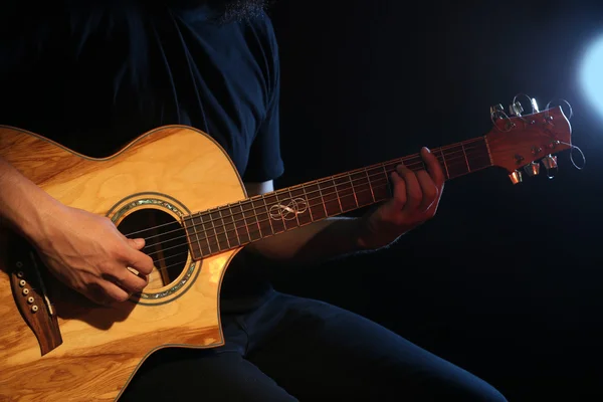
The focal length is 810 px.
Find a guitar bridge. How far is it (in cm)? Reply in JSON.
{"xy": [34, 300], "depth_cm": 102.1}
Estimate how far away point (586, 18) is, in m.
1.461
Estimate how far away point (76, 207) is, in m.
1.062
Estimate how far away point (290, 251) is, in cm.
134.2
